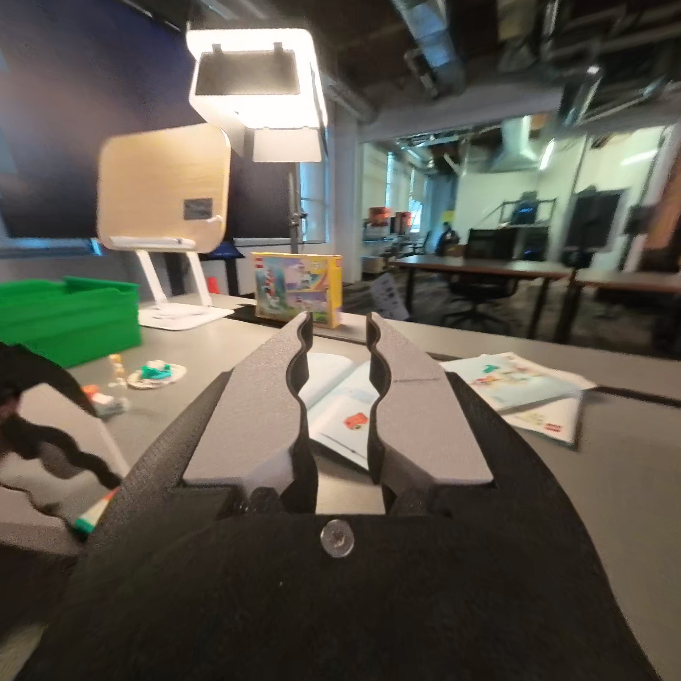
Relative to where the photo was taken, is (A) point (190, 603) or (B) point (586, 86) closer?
(A) point (190, 603)

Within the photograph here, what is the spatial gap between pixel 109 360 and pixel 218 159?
402 millimetres

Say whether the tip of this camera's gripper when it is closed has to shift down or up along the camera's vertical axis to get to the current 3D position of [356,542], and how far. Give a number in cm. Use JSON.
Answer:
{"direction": "down", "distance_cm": 4.9}

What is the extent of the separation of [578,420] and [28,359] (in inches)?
18.84

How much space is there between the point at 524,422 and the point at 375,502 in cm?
18.6

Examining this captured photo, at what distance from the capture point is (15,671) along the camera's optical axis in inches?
4.93

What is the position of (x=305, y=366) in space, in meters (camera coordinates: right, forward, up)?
(-0.013, 0.109, -0.010)

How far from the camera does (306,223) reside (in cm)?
499.1

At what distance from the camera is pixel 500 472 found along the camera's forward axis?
65 millimetres

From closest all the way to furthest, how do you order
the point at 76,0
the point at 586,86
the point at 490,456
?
the point at 490,456, the point at 76,0, the point at 586,86

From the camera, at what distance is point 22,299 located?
489mm

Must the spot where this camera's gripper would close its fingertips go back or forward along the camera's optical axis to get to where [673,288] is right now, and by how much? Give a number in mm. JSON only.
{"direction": "forward", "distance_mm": 1350}

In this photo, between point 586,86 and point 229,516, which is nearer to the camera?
point 229,516

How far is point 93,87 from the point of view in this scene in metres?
1.192

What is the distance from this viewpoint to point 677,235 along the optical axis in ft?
11.369

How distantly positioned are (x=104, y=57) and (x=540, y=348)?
6.358ft

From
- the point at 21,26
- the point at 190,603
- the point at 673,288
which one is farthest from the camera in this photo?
the point at 673,288

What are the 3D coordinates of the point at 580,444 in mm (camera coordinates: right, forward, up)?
(222, 264, -96)

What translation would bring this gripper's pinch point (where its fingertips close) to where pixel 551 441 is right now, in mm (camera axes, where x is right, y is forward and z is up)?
(199, 115, -108)

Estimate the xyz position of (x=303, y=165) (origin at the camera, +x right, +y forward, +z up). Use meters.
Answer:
(-0.614, 4.687, 2.872)

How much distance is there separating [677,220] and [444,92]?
3.359m

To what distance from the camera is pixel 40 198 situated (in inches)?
44.49

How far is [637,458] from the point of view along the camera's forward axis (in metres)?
0.248

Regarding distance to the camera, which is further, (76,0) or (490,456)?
(76,0)

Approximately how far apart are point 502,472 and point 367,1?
455.0 cm

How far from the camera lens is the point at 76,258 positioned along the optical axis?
7.720ft

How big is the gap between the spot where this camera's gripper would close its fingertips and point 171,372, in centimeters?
31.8
